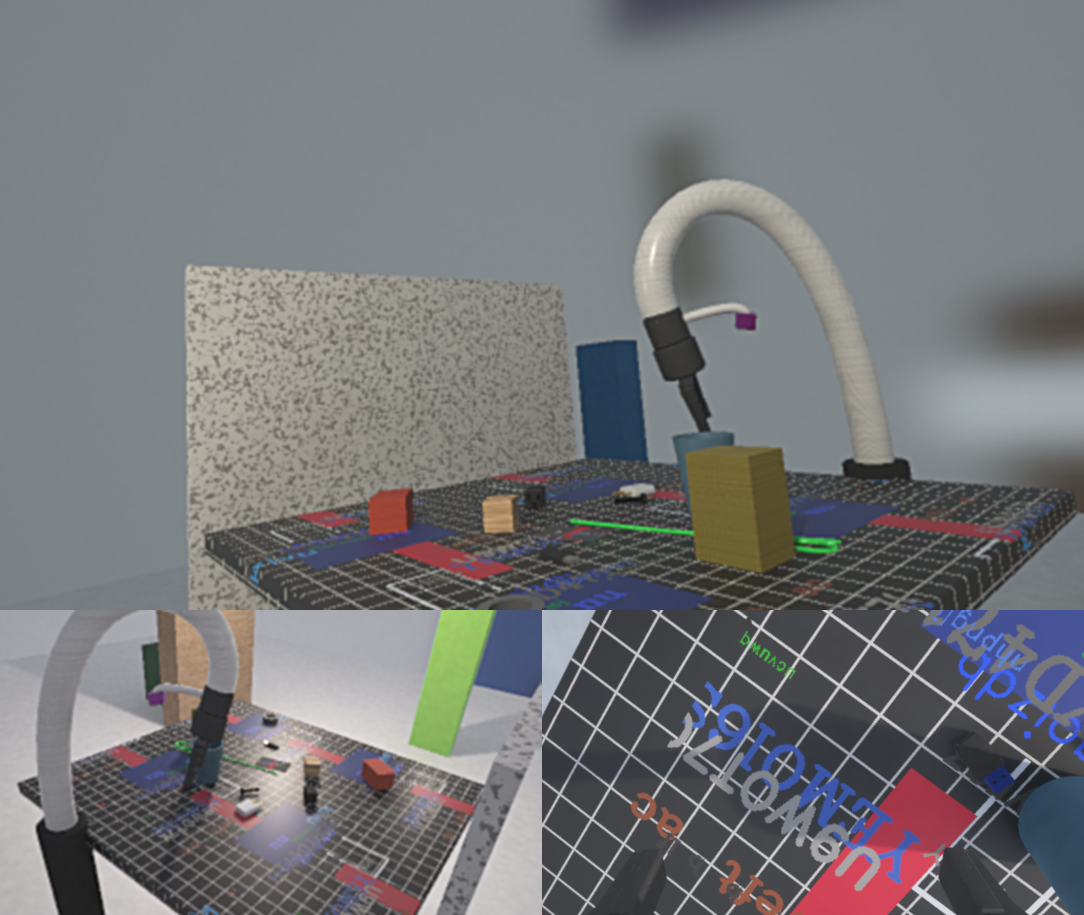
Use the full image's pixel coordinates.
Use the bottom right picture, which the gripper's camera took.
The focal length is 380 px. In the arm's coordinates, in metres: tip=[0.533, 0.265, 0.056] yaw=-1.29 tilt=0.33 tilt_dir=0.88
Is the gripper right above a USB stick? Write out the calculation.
USB stick: at (983, 761)
Going straight down, the gripper lands at: (825, 800)
Error right in the image ≈ 0.086 m
Error up in the image ≈ 0.029 m
Image right, in the arm's axes = (cos(yaw), sin(yaw)) = (cos(-1.29), sin(-1.29)) = (0.277, -0.961)
Image up, in the arm's axes = (-sin(yaw), cos(yaw)) = (0.961, 0.277)
Move = error right × image right + error up × image up = 0.086 × (0.277, -0.961) + 0.029 × (0.961, 0.277) = (0.052, -0.075) m
Goal = tip + move = (0.533, 0.265) + (0.052, -0.075) = (0.585, 0.190) m
Length of the move = √(0.052² + (-0.075)²) = 0.091 m
Lined up (within 0.02 m)? 0.091 ≥ 0.02, so no
